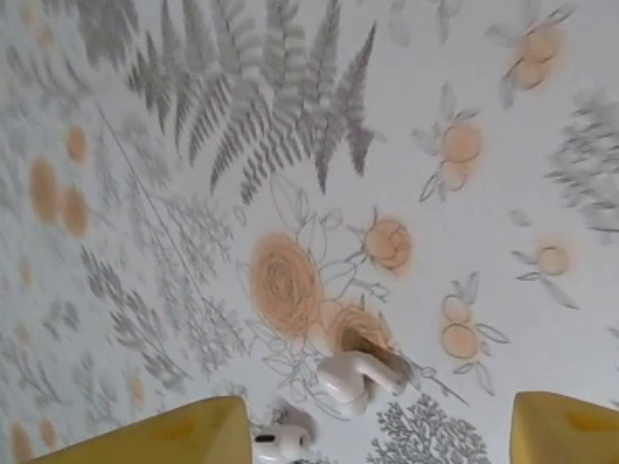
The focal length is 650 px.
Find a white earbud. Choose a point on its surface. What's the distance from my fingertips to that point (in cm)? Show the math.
Where the fingertips would meet: pixel (381, 423), depth ≈ 9.3 cm
White earbud: pixel (344, 372), depth ≈ 21.9 cm
Forward = object depth - fingertip depth = 21.9 - 9.3 = 12.6 cm
Right of the fingertips ≈ -1.1 cm
Down from the fingertips ≈ 3.1 cm
Straight-line distance = √(forward² + right² + down²) = √(12.6² + (-1.1)² + 3.1²) = 13.0 cm
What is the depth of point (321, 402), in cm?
24.4
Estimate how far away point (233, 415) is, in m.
0.085
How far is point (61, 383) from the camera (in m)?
0.397
